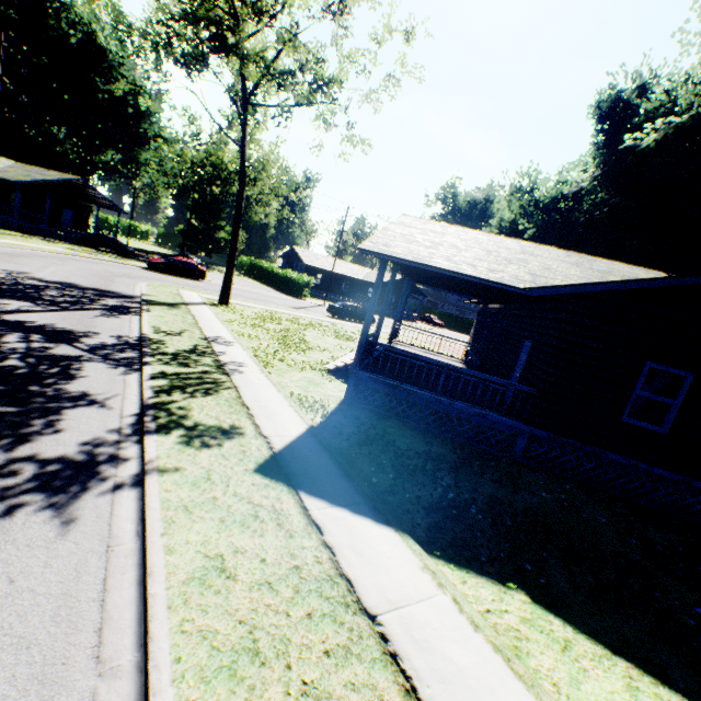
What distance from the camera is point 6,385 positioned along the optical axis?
666 cm

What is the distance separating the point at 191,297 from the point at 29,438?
1788cm

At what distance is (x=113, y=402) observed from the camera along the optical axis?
709cm

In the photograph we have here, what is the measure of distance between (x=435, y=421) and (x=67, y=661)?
9.78 meters

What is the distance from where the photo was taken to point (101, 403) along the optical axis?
6.93 m

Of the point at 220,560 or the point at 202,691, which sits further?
the point at 220,560

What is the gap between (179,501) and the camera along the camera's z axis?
187 inches

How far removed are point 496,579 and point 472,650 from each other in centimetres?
149

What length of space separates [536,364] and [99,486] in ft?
33.8

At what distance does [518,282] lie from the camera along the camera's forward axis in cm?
890

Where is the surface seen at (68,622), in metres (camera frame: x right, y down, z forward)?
(-2.52, 2.43, 3.13)

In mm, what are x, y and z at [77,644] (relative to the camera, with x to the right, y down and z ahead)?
(-2333, 2511, 2992)

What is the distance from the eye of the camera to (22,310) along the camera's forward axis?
11.1m

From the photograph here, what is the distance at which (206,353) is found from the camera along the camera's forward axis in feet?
37.8

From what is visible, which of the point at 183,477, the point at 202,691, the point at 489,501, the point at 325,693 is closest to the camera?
the point at 202,691

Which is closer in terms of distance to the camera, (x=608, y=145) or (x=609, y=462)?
(x=609, y=462)

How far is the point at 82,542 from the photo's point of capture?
392cm

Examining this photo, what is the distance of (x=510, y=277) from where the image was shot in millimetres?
9125

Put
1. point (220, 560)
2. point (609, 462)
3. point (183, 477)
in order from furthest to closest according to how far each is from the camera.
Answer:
1. point (609, 462)
2. point (183, 477)
3. point (220, 560)

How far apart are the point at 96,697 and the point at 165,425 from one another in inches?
170

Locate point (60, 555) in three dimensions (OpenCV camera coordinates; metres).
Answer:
(-3.06, 2.17, 3.71)

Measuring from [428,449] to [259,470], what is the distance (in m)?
4.64

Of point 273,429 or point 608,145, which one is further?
point 608,145
